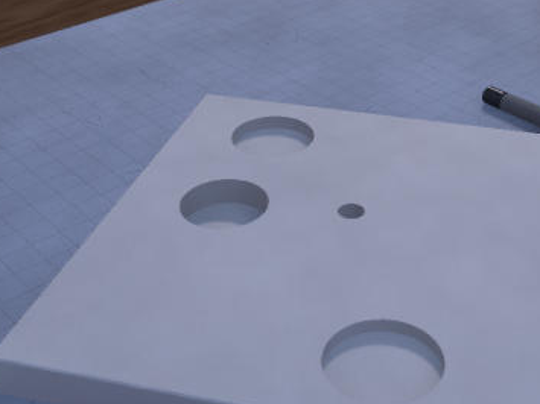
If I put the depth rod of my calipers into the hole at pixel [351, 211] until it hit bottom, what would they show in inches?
0.2
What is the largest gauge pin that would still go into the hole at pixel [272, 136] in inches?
1.1
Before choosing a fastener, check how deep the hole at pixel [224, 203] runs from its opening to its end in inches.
0.3
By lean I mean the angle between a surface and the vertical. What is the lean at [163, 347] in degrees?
90
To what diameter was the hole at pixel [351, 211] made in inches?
0.3
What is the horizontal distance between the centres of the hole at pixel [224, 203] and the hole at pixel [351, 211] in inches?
1.5
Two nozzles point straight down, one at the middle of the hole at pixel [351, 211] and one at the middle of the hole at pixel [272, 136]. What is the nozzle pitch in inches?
2.0
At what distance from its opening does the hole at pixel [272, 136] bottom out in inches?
0.2
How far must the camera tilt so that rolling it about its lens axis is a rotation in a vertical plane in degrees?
34
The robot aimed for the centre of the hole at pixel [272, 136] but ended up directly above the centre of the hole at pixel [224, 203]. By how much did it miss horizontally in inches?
1.7
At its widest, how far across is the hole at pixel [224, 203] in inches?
1.1
